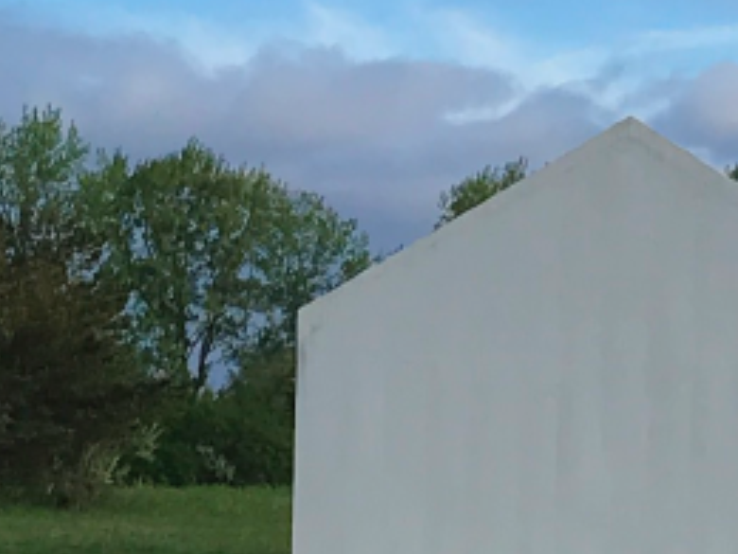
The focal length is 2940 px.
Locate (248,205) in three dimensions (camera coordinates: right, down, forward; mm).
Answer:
(-2756, -1660, 68719)

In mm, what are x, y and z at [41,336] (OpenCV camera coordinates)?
(-4802, 866, 44038)

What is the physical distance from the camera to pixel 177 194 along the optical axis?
226 ft

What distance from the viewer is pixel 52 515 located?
42.0 meters

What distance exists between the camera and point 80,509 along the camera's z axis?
4352cm

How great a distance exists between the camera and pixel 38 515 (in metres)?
41.8

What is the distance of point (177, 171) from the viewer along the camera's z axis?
6913 cm

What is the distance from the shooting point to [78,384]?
1737 inches

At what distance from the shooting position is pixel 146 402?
45439 millimetres

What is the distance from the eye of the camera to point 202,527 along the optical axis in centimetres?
4017

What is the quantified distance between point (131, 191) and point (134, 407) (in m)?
24.8

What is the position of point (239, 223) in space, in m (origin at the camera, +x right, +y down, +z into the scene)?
(-2.95, -1.26, 68.69)

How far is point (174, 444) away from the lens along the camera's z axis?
56646 millimetres
